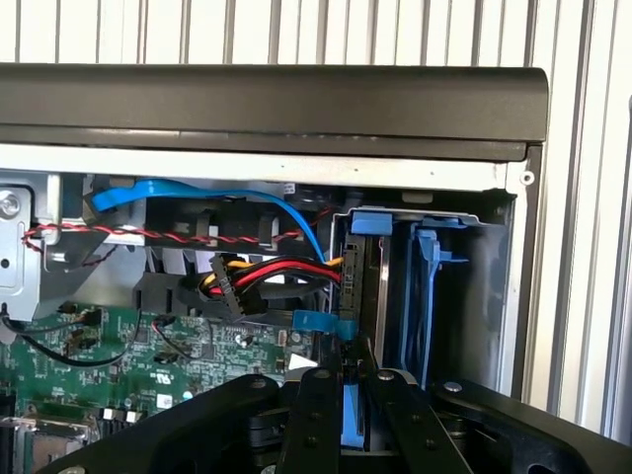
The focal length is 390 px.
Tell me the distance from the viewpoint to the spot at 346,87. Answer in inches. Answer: approx. 5.7in
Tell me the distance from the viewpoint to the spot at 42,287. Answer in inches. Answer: approx. 9.6in
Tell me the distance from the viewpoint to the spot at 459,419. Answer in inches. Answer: approx. 3.8in
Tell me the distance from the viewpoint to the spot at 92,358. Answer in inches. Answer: approx. 13.0in
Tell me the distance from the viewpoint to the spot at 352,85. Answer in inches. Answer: approx. 5.7in
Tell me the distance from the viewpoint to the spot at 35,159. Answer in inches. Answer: approx. 6.4in
